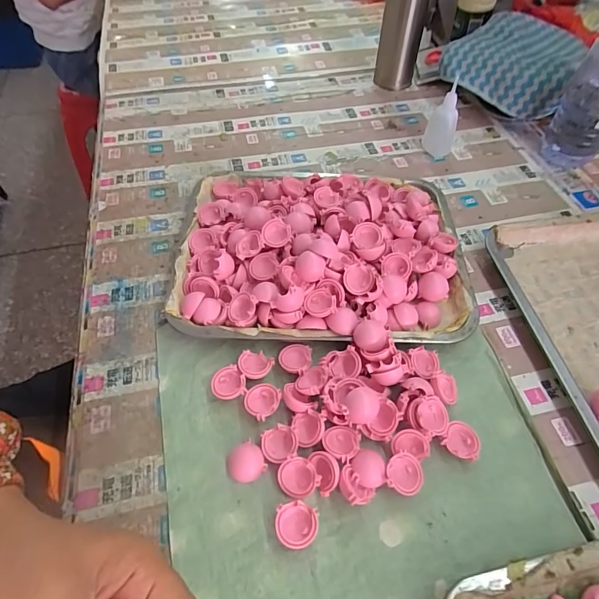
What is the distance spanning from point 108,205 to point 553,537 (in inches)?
21.79

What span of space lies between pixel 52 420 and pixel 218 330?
193 millimetres

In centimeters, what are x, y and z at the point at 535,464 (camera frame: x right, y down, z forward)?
(19.0, 13.3, 33.6)

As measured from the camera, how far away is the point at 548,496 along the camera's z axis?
0.321m

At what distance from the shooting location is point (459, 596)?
0.264 m

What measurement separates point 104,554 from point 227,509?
0.327 ft

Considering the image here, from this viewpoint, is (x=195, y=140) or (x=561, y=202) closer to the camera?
(x=561, y=202)

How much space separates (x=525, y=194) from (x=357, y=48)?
1.526ft

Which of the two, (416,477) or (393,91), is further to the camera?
(393,91)

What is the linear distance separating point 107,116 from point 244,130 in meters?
0.214

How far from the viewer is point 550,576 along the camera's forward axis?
0.891 ft

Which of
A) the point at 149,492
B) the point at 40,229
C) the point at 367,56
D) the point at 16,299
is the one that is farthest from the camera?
the point at 40,229

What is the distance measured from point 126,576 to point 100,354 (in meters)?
0.209

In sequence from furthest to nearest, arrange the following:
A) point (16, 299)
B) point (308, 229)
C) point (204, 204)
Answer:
point (16, 299) → point (204, 204) → point (308, 229)

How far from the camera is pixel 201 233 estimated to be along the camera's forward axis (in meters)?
0.453

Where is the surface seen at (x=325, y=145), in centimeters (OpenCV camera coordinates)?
(3.7, -22.2, 60.1)

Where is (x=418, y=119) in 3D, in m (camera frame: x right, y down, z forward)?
(0.183, -0.276, 0.640)

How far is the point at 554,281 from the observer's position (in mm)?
449

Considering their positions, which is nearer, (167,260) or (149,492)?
(149,492)

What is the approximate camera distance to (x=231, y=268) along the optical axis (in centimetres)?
41.6

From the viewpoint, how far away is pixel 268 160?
0.579 m

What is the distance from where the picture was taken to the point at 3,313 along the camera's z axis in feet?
4.344

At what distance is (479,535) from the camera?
1.000 feet
